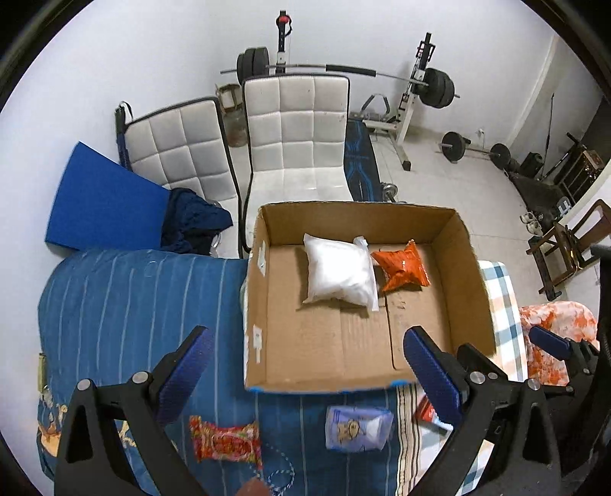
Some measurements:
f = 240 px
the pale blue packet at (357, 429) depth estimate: 262 millimeters
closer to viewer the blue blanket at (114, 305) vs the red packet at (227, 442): the red packet
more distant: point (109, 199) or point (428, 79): point (428, 79)
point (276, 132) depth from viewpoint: 798 millimeters
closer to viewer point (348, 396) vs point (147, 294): point (348, 396)
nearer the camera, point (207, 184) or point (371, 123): point (207, 184)
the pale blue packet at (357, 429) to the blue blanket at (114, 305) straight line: 471 millimeters
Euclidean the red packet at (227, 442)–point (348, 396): 196 millimeters
